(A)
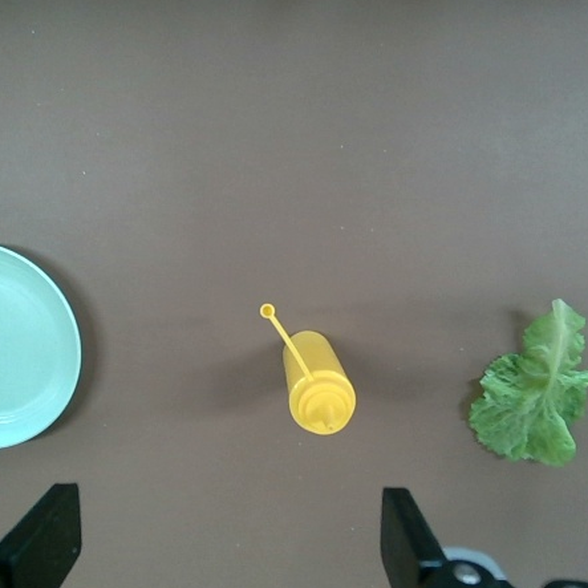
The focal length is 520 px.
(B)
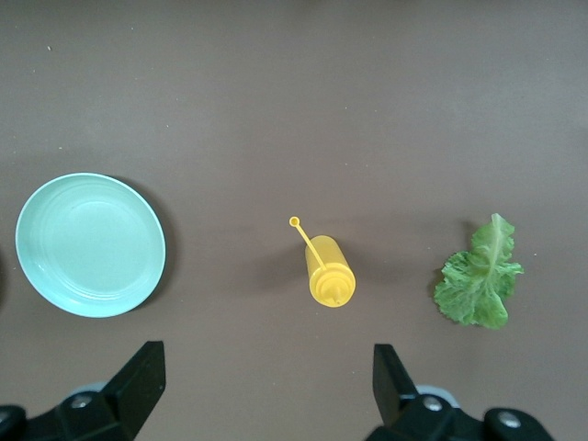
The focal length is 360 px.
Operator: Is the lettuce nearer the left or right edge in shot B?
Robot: right
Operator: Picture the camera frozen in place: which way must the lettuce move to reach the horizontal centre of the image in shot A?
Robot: left
